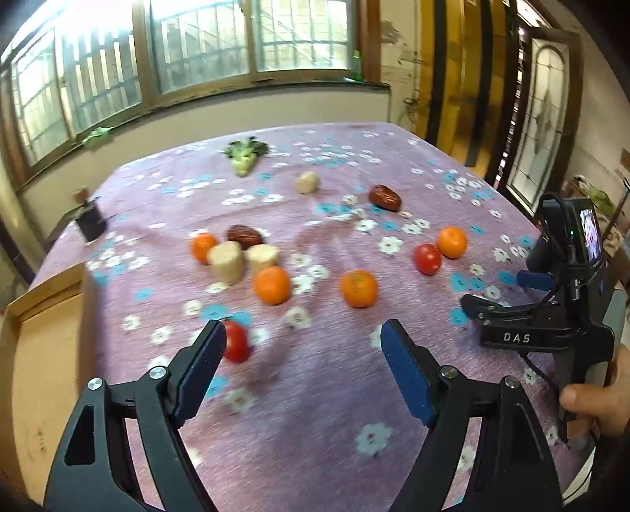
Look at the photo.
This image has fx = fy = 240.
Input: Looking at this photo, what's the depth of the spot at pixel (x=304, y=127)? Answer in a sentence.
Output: Its depth is about 629 millimeters.
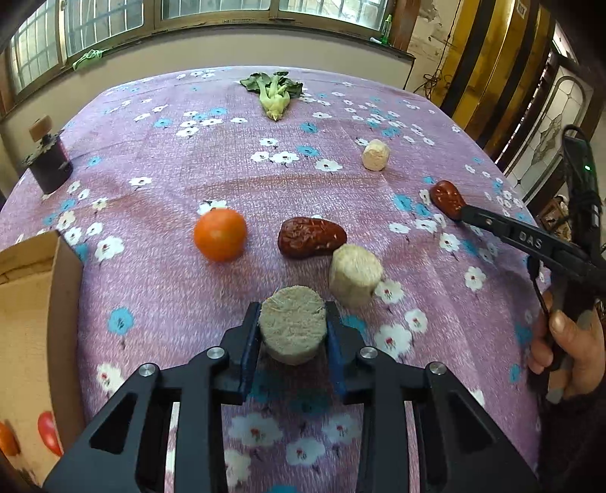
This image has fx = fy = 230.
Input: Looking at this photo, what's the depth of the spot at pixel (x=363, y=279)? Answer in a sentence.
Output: Its depth is about 128 millimeters.
